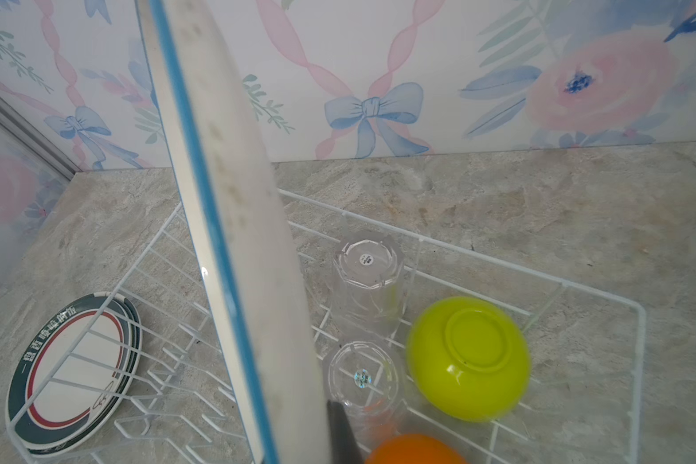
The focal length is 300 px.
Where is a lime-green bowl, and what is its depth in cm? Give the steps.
Location: (467, 356)
Endpoints: (426, 398), (512, 320)
Size in the image = √((512 − 426)² + (398 − 320)²) = 116 px
True size ≈ 10.2 cm
Distance = focal length × true size ÷ size in the image = 300 × 10.2 ÷ 116 = 26.4 cm
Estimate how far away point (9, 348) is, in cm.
47.6
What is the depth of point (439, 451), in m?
0.245
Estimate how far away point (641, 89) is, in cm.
36.2
